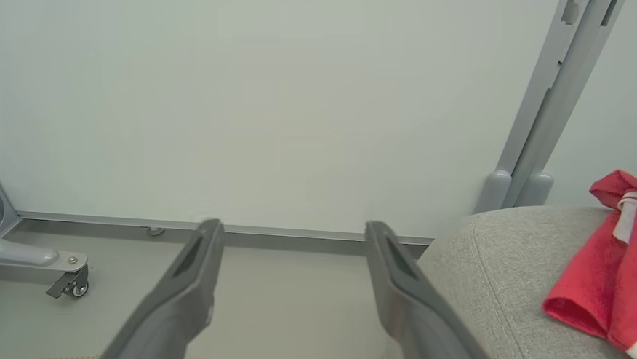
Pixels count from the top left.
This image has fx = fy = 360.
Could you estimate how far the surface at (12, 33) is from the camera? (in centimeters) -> The depth is 50.0 cm.
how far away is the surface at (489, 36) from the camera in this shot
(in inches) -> The camera is 20.2 in from the surface at (489, 36).
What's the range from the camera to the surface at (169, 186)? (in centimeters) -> The surface at (169, 186) sits about 64.8 cm away.
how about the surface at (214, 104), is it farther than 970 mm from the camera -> No.
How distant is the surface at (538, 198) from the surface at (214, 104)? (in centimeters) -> About 55.9 cm.
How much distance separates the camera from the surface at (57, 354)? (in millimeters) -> Somewhere near 519 mm.
